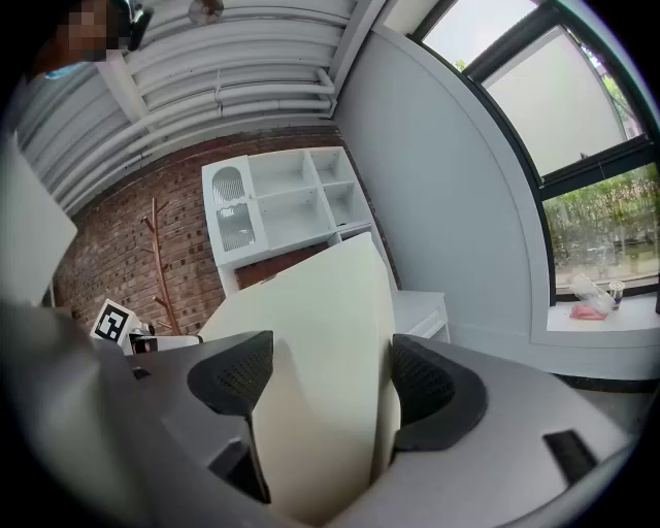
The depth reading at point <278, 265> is 1.13 metres.
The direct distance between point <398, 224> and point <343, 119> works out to 1.29 metres.
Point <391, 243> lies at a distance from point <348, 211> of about 0.51 metres.
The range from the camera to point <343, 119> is 1.33 metres.
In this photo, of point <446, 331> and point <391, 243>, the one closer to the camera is point <446, 331>.
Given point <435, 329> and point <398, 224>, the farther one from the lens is point <398, 224>.
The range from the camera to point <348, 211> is 1.27 metres.
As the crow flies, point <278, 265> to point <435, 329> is 1.06 metres.
